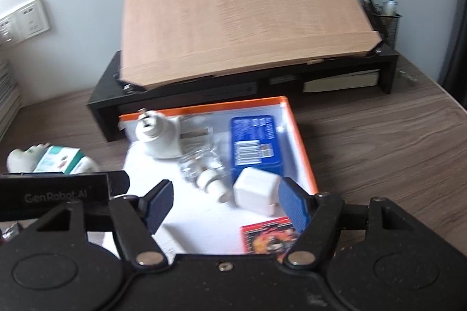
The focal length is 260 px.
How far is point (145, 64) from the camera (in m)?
0.327
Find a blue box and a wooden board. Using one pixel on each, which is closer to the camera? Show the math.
Blue box: at (254, 140), depth ≈ 29.3 cm
Wooden board: at (227, 10), depth ≈ 36.0 cm
Depths: 29.3 < 36.0
Answer: blue box
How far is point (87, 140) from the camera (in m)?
0.392
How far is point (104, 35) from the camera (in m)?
0.483
